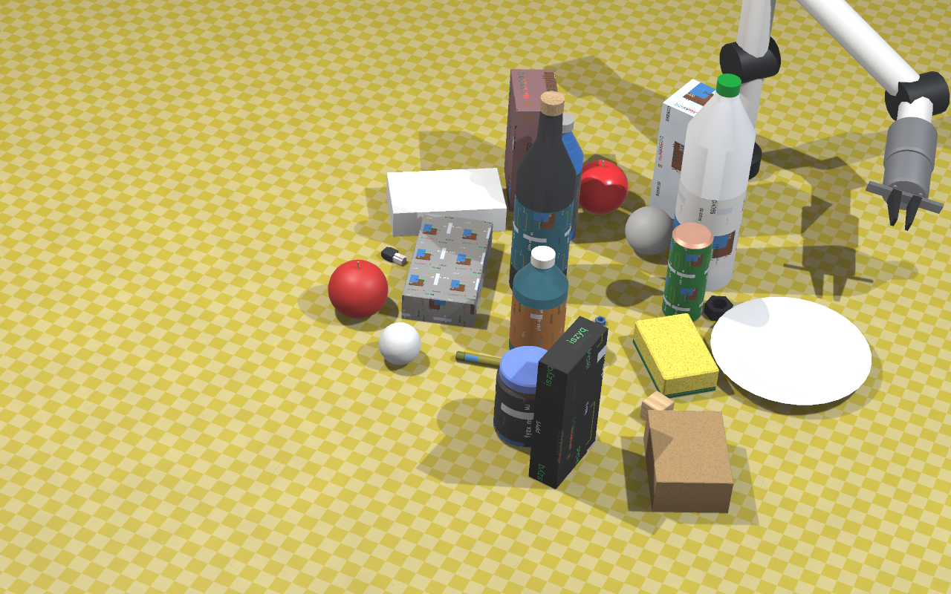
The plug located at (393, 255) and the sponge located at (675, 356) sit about 0.42 meters from each other.
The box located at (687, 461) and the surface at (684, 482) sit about 0.03 meters from each other.
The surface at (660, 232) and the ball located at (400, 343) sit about 0.42 meters from each other.
